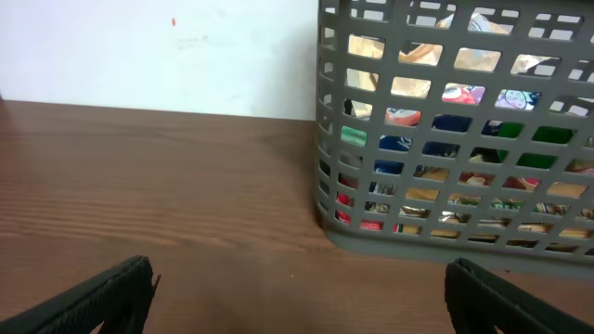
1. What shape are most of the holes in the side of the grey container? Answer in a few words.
Rounded rectangles
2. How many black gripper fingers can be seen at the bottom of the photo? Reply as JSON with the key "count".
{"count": 2}
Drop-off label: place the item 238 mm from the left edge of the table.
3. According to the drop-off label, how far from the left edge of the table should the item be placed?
The item should be placed 238 mm from the left edge of the table.
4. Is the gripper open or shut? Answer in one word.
Open
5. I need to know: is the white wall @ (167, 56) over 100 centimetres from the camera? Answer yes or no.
No.
